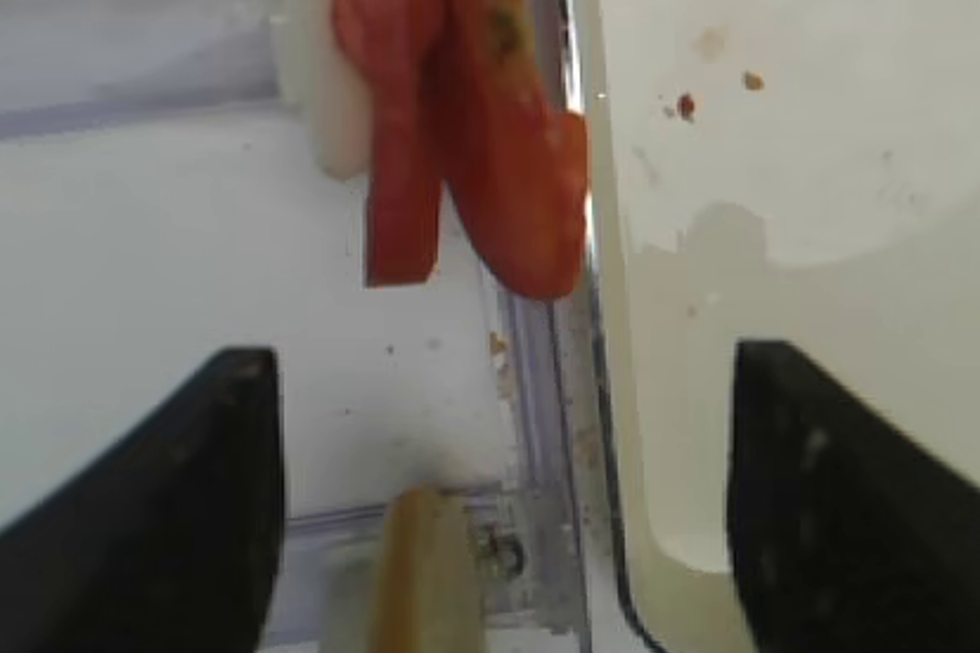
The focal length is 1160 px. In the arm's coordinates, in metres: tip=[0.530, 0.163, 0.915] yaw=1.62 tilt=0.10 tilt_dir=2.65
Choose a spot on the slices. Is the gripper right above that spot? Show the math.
Slices: pixel (453, 39)
Going straight down, the gripper lands at: (476, 184)
Offset right in the picture ≈ -0.004 m
Offset up in the picture ≈ 0.024 m
Picture right, in the arm's axes = (cos(yaw), sin(yaw)) = (cos(1.62), sin(1.62)) = (-0.049, 0.999)
Picture up, in the arm's axes = (-sin(yaw), cos(yaw)) = (-0.999, -0.049)
Move = offset right × picture right + offset up × picture up = -0.004 × (-0.049, 0.999) + 0.024 × (-0.999, -0.049) = (-0.024, -0.005) m
Target = tip + move = (0.530, 0.163) + (-0.024, -0.005) = (0.506, 0.158) m
Distance to move = √((-0.024)² + (-0.005)²) = 0.025 m
Lined up (within 0.02 m)? 0.025 ≥ 0.02, so no
